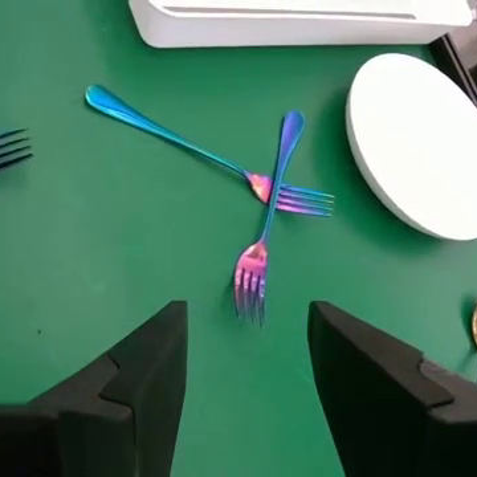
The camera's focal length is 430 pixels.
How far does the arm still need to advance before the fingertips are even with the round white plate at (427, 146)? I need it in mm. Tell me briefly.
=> Around 342 mm forward.
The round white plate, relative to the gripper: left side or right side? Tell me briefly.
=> Right, that's it.
